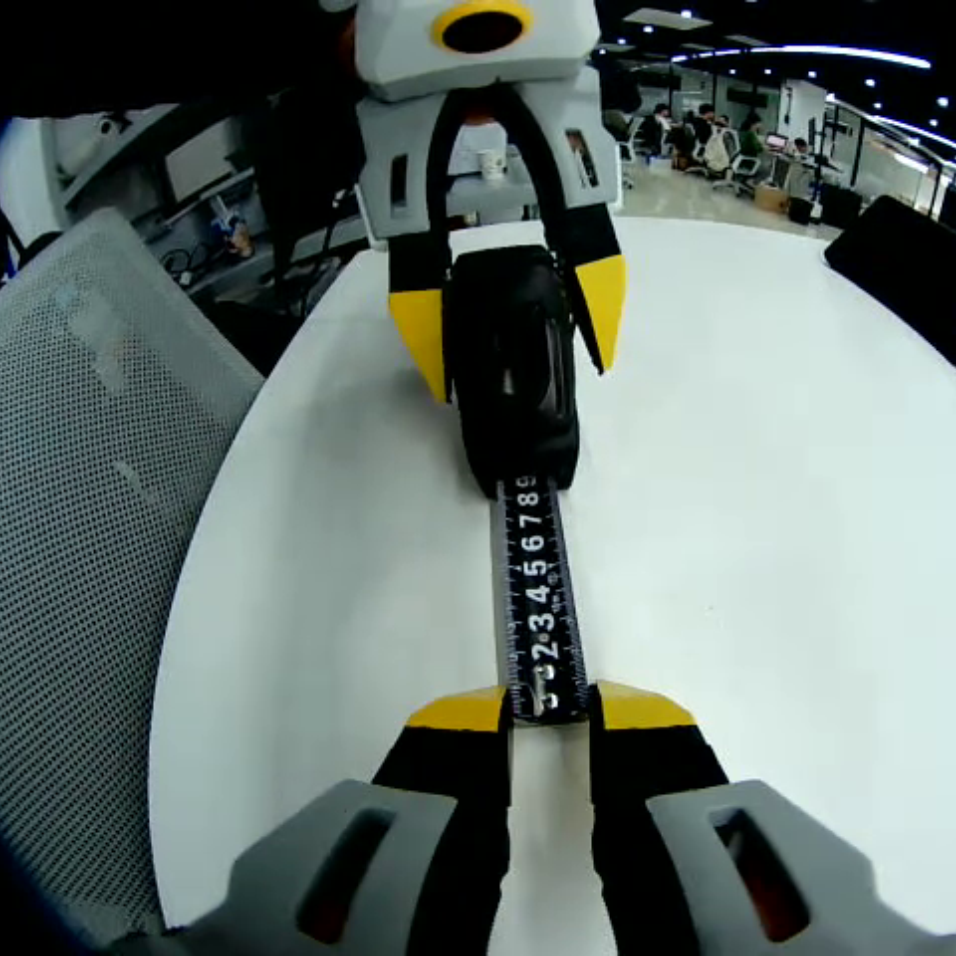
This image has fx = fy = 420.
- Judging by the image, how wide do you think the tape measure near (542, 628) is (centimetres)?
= 2
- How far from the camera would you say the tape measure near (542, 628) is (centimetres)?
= 13
